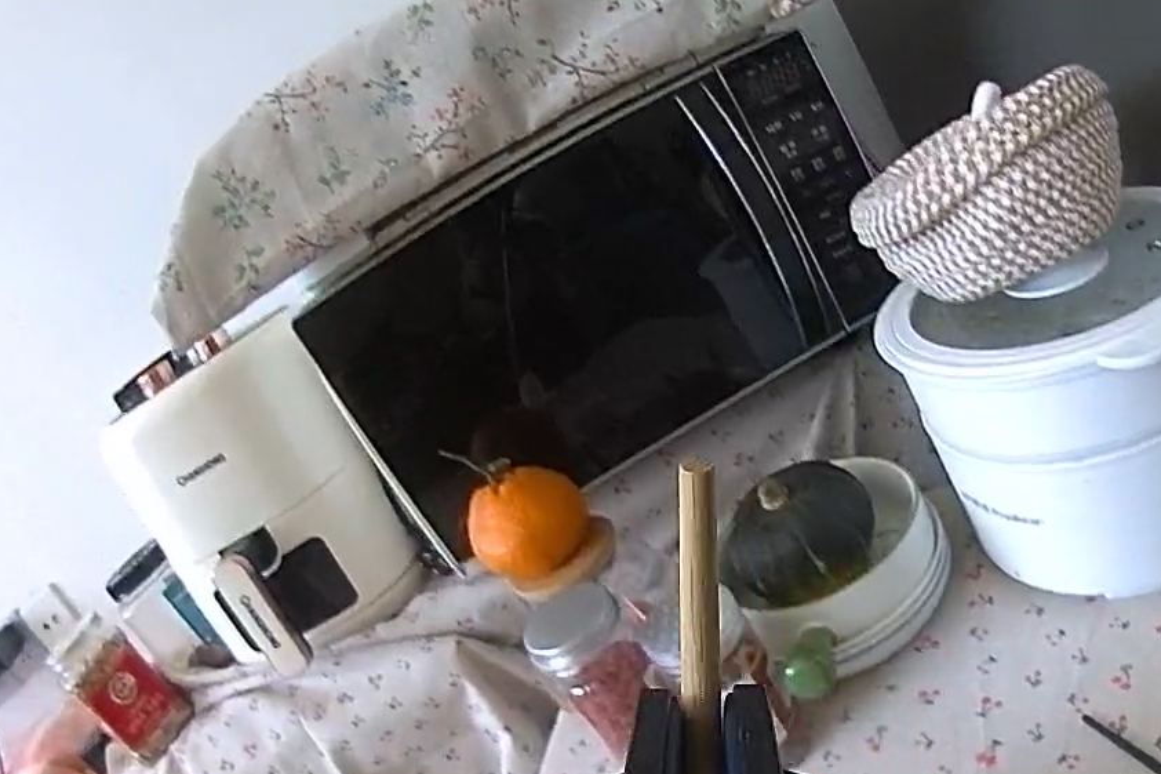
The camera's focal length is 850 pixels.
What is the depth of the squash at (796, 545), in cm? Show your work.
True span ≈ 9.3 cm
Edge pixels: (796, 464), (796, 604)
Apparent span = 604 - 464 = 140 px
Depth = focal length × true span / apparent span = 850 × 9.3 / 140 = 56.5 cm
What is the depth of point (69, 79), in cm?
68.1
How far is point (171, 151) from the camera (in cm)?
75.3
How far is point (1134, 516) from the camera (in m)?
0.425
